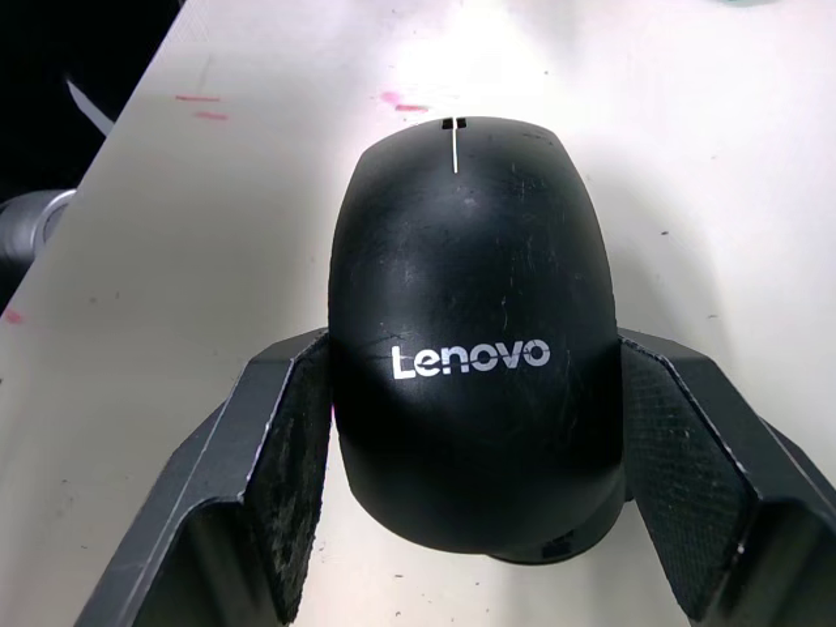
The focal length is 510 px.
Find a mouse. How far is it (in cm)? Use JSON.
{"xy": [474, 333], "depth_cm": 8.4}
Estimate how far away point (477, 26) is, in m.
0.24
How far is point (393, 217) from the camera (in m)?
0.10
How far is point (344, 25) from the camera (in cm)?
24.8
